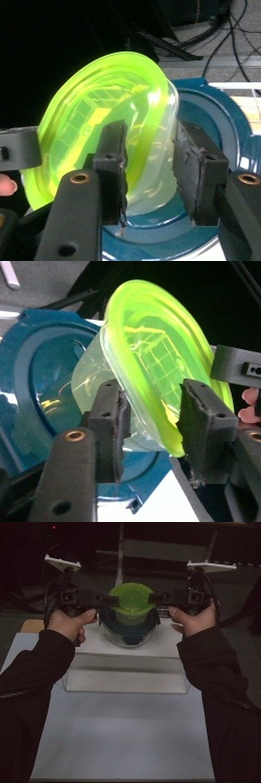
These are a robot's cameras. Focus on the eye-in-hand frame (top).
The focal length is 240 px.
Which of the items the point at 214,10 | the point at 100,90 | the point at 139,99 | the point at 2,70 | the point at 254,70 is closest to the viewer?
the point at 139,99

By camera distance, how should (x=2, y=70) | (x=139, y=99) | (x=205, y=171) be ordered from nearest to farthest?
(x=205, y=171) < (x=139, y=99) < (x=2, y=70)

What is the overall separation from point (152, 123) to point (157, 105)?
0.011m

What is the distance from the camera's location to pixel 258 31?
1562 millimetres

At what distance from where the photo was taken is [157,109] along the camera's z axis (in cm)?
12.1

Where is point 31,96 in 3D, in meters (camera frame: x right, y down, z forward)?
(-0.490, -0.171, 1.167)

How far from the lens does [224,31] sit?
1728 millimetres

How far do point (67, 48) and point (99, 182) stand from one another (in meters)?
1.364

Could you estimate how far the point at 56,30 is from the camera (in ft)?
4.060

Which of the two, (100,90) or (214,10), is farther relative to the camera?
(214,10)

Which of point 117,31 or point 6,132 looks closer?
point 6,132

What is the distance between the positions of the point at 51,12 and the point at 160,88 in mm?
1294

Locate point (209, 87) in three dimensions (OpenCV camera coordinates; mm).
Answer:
(62, -34, 189)

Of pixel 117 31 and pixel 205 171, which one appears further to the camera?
pixel 117 31

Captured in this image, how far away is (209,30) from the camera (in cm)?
174.7

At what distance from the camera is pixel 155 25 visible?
155.8 cm

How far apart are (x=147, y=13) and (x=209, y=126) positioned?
1.502 m

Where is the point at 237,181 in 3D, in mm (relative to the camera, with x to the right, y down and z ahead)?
(31, 15, 69)

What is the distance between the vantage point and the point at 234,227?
66 millimetres

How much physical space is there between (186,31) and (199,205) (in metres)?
2.071

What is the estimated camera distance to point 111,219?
0.077 meters

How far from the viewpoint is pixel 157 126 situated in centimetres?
11.5
